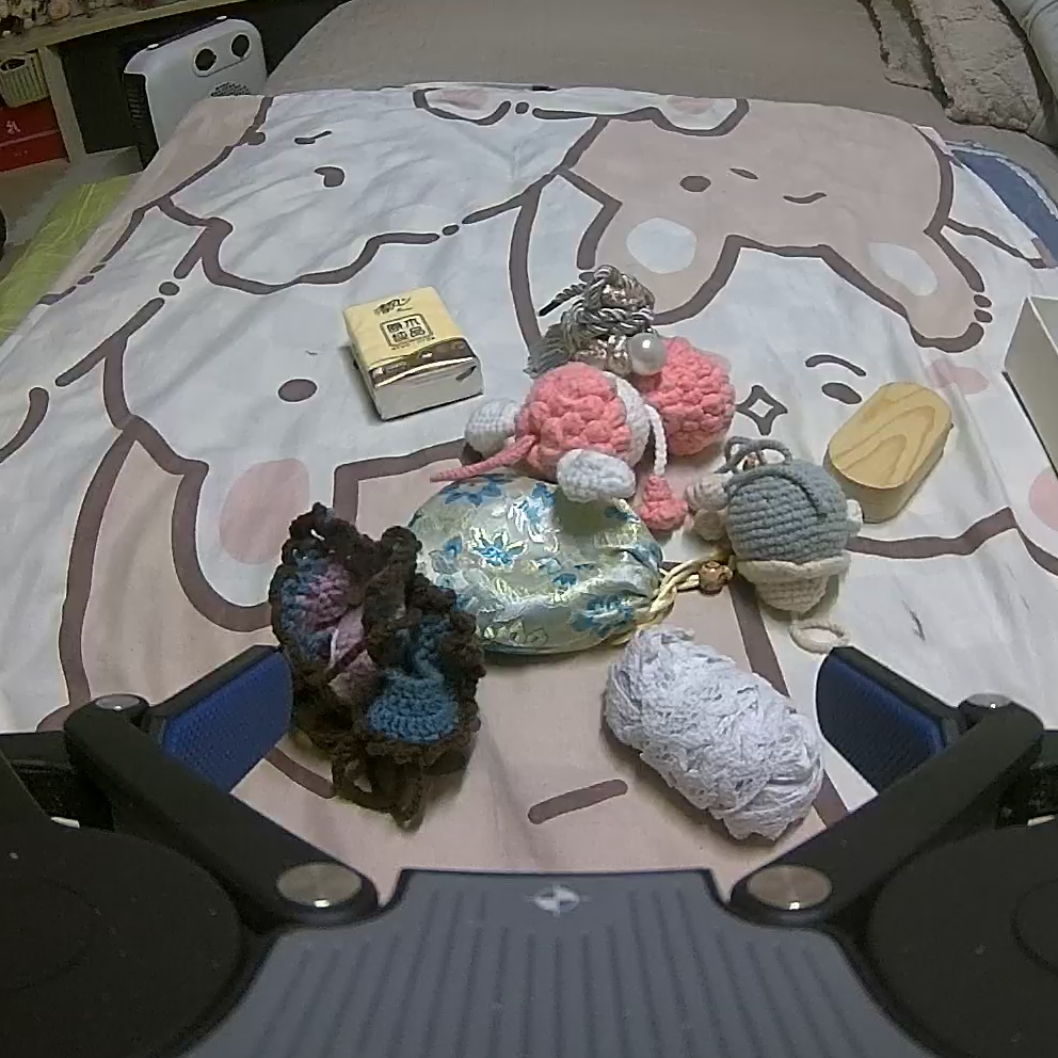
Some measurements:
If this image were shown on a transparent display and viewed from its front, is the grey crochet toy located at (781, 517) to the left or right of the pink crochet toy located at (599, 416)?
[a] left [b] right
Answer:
b
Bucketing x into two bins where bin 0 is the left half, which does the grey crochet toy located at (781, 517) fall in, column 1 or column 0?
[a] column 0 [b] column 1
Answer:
b
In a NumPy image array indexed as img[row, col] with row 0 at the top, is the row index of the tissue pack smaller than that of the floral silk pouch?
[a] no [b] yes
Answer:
b
